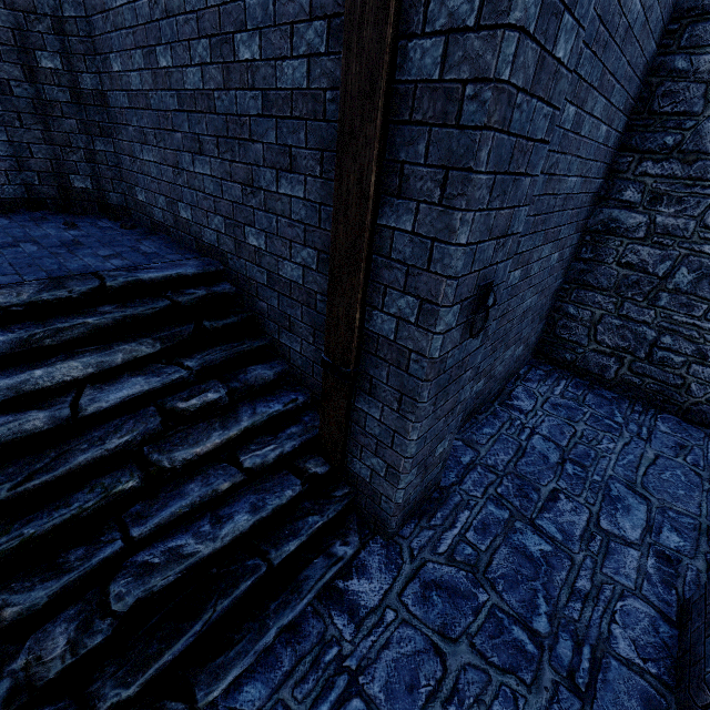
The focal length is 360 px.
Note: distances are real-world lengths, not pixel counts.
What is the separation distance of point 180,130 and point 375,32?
2.98 m

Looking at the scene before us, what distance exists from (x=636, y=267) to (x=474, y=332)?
4533mm

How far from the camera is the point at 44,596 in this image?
7.09ft

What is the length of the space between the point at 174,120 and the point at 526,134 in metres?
3.75

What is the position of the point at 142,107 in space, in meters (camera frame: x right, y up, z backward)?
(-2.57, 3.00, -4.29)

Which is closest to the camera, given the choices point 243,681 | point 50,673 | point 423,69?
point 423,69

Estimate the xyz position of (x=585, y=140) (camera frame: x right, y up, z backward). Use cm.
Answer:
(250, 233, -385)

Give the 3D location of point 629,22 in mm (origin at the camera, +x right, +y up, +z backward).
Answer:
(2630, 3183, -3400)

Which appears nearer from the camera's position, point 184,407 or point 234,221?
point 184,407

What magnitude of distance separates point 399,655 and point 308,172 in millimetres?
3778

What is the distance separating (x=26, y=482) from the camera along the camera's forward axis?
2400 millimetres

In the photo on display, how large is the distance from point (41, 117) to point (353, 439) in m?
6.47

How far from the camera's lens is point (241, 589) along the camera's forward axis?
2.65 metres

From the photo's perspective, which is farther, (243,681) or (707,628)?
(707,628)

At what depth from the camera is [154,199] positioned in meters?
4.88

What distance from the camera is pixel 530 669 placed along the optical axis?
2662 millimetres

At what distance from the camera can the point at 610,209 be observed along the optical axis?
5.46 m

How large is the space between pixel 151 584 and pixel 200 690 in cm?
73

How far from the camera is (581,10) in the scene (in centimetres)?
192

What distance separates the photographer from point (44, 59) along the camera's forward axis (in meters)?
4.83

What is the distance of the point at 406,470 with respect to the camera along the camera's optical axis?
2943 millimetres

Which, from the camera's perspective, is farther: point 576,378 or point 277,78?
point 576,378

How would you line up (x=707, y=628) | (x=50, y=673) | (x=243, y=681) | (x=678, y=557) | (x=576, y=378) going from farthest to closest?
(x=576, y=378), (x=678, y=557), (x=707, y=628), (x=243, y=681), (x=50, y=673)
